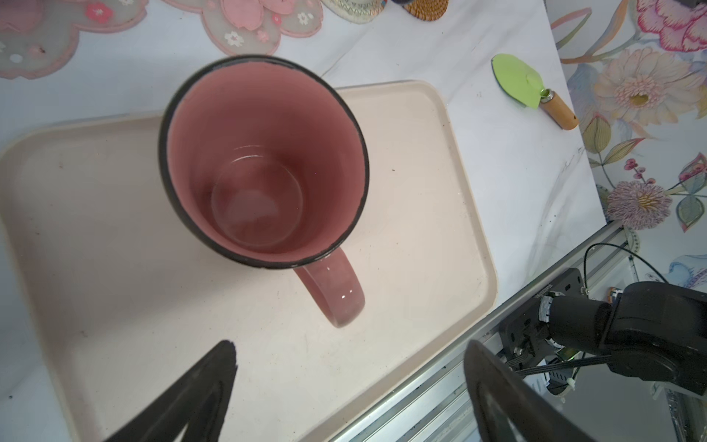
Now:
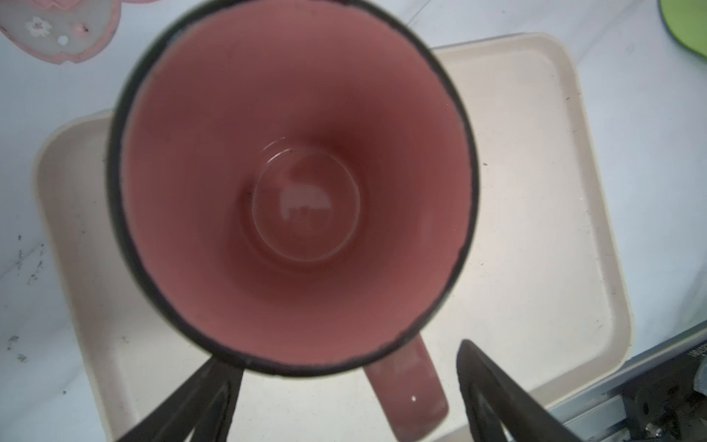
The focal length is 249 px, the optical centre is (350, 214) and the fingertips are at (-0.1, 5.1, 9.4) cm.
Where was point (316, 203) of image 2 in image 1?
[264, 206]
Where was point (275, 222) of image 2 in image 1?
[232, 218]
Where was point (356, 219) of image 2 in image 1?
[300, 210]
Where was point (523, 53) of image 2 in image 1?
[412, 94]
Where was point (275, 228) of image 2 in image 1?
[233, 223]
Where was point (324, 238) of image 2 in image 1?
[275, 226]
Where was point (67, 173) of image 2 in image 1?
[22, 178]
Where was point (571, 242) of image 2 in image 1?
[455, 224]
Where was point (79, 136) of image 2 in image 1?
[38, 144]
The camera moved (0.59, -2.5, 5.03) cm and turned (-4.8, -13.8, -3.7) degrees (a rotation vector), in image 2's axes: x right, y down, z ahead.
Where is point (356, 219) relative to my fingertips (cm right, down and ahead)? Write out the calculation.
In image 1: (300, 210)
Lens distortion: small
With the camera's turn undone = (300, 210) rotated by (4.8, 13.8, 3.7) degrees = (362, 188)
Shift in y = 188 - 219 = -31 px
Pixels from centre = 188 - 214 = -26 px
Depth = (focal length × move down - pixels from centre × move ahead) / shift = (249 × (-2.5) - (-26) × 5.03) / (-31) = (-622.5 - (-130.78)) / (-31) = -491.72 / (-31) = 15.9 cm
Right of the camera = (x - centre x) × depth / focal length = (356 - 350) × 15.9 / 249 = 0.4 cm
Down from the camera = (y - centre y) × depth / focal length = (219 - 214) × 15.9 / 249 = 0.3 cm
From the fingertips = (right, down, depth) - fingertips = (0.4, 0.3, 15.9) - (-0.1, 5.1, 9.4) = (0.5, -4.8, 6.5) cm
Between the fingers? no
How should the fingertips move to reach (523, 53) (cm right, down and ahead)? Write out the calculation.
In image 1: (412, 94)
Lens distortion: small
With the camera's turn undone = (412, 94) rotated by (4.8, 13.8, 3.7) degrees = (496, 60)
Shift in x = 496 - 523 = -27 px
Pixels from centre = 496 - 350 = 146 px
Depth = (focal length × move right - pixels from centre × move ahead) / shift = (249 × 0.59 - 146 × 5.03) / (-27) = (146.91 - 734.38) / (-27) = -587.47 / (-27) = 21.8 cm
Right of the camera ≈ 15.3 cm
Down from the camera ≈ -13.3 cm
From the fingertips = (right, down, depth) - fingertips = (15.3, -13.3, 21.8) - (-0.1, 5.1, 9.4) = (15.4, -18.4, 12.4) cm
Between the fingers? no
